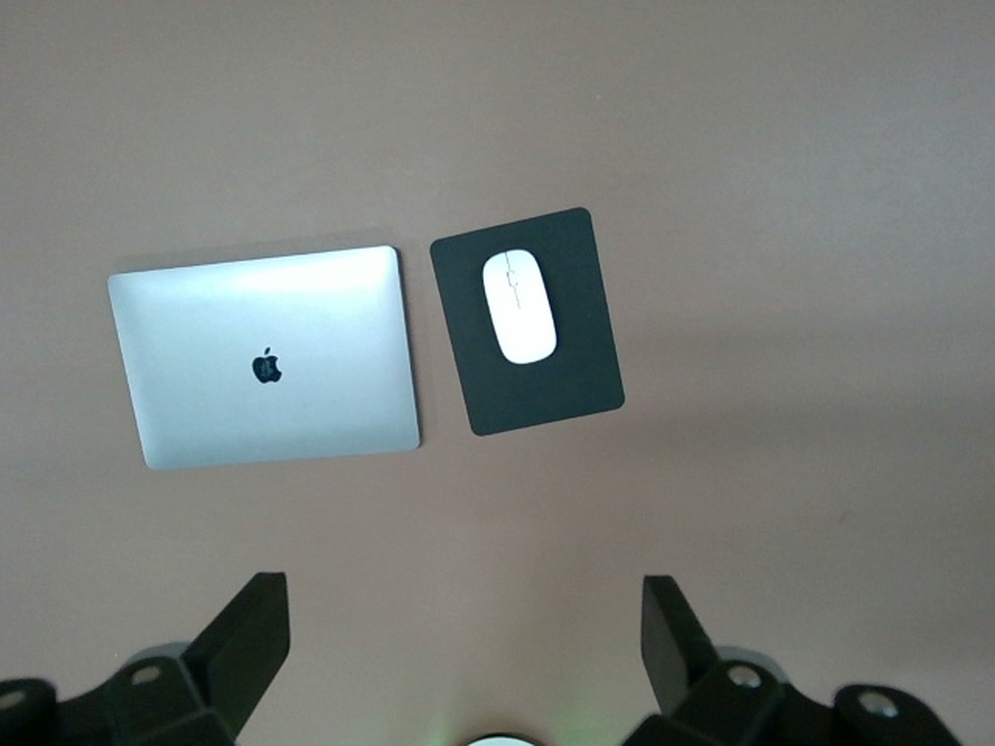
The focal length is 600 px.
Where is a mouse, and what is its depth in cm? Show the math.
Pixel: (521, 306)
Edges: (505, 251), (533, 362)
Span in the image = sqrt((533 - 505)**2 + (362 - 251)**2) = 114 px
Physical span ~ 11.4 cm
Depth = focal length * physical span / span in the image = 600 * 11.4 / 114 = 60.0 cm
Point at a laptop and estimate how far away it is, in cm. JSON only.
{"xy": [266, 358], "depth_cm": 62.5}
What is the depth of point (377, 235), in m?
0.609
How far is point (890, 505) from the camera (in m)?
0.642
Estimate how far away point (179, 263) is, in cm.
62.1
